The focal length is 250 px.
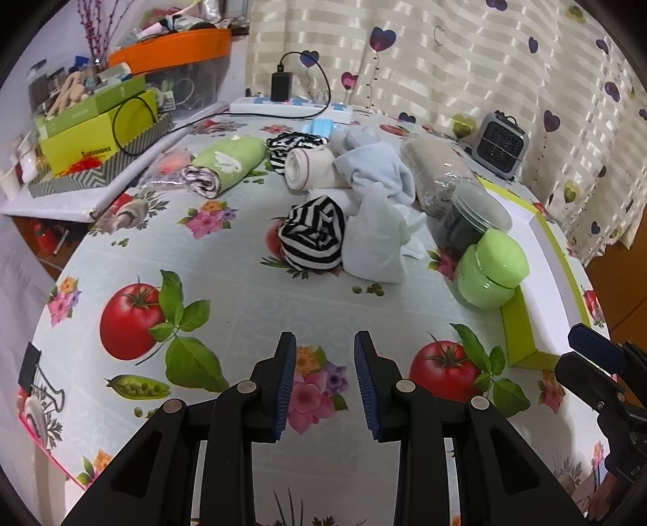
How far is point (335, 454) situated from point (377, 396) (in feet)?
0.26

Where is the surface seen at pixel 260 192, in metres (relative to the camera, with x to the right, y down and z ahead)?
(-0.068, -0.089, 0.254)

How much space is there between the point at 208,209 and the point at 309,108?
0.34 m

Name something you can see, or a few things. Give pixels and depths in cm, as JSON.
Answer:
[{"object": "crumpled white cloth", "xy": [375, 242], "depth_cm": 17.1}, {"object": "green-lidded jar", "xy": [491, 271], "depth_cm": 15.9}, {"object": "cream roll", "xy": [311, 168], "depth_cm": 22.0}, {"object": "floral worktop", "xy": [226, 291], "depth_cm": 17.7}, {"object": "rolled green towel", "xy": [226, 161], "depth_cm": 23.7}]

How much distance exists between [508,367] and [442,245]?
13.9 centimetres

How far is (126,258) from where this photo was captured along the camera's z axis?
0.591 ft

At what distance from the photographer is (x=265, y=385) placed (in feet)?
0.27

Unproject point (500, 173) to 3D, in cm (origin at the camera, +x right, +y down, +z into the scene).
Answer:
(40.8, -23.3, 42.9)

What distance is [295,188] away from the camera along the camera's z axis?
0.24m

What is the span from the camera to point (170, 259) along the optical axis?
18.6 centimetres

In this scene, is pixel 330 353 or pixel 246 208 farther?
pixel 246 208

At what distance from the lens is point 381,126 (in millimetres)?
467

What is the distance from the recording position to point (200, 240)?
20.4 centimetres

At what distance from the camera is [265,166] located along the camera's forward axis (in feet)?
0.95

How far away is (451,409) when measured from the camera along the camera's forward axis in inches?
2.69

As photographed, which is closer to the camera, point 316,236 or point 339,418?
point 339,418

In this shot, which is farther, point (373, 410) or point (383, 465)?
point (383, 465)

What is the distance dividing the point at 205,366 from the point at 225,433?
0.10 metres
